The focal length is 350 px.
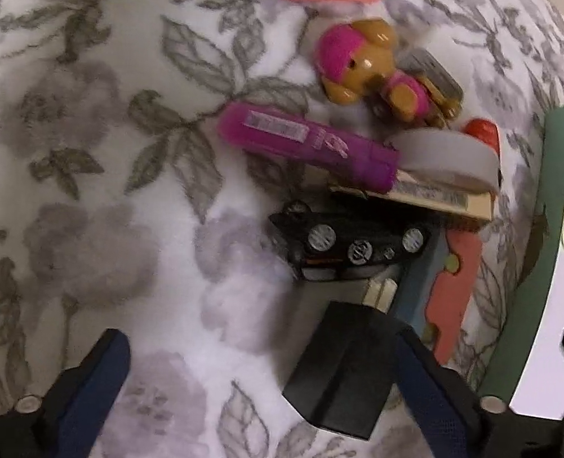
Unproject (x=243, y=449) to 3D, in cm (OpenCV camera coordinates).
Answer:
(-1.7, 10.6, 14.1)

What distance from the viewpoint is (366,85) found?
151 mm

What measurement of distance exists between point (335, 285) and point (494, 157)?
100 millimetres

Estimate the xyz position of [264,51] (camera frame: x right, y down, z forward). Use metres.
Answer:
(-0.008, -0.092, 0.163)

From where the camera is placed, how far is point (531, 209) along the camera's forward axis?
0.683 ft

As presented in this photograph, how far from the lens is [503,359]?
0.174 m

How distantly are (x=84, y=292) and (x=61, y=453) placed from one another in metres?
0.089

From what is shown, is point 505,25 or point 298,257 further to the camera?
point 505,25

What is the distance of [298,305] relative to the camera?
155 mm

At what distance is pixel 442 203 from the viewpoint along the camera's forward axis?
0.142 metres

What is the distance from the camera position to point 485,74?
209mm

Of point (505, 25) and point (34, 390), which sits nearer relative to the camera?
point (34, 390)

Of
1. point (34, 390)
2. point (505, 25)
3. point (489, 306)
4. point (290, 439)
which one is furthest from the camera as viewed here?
point (505, 25)

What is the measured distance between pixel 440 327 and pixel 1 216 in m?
0.218

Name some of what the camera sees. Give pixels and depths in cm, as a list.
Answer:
- flowered blanket [34, 190]: 12.8 cm
- black toy car [349, 240]: 13.2 cm
- toy dog [372, 71]: 14.4 cm
- black plug [343, 370]: 11.8 cm
- tape roll [445, 159]: 13.8 cm
- purple tube [304, 145]: 14.1 cm

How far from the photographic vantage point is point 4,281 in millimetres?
119

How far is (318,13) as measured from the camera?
175 millimetres

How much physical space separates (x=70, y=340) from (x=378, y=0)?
0.260 metres
